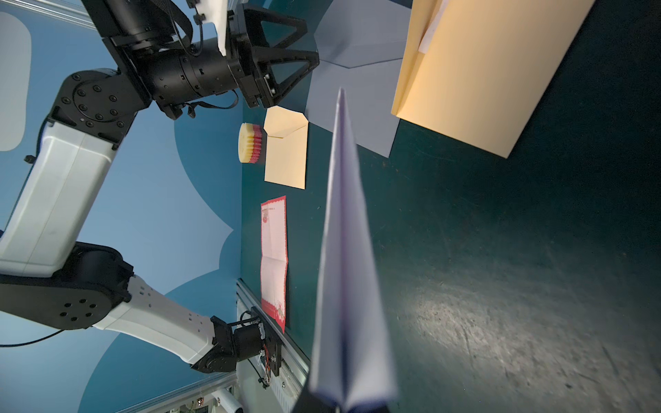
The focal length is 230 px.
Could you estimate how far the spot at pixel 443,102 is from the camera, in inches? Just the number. 7.8
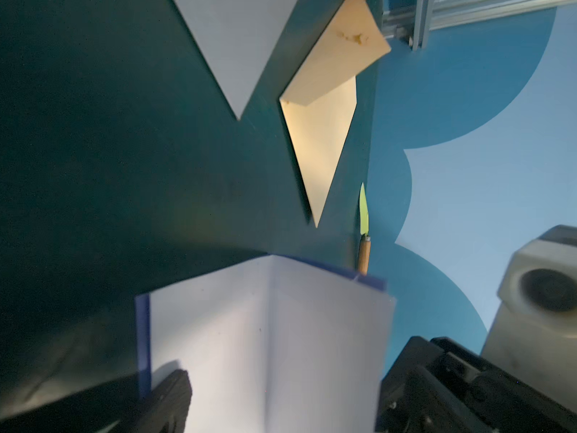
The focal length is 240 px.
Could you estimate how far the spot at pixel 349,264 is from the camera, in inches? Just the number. 16.3
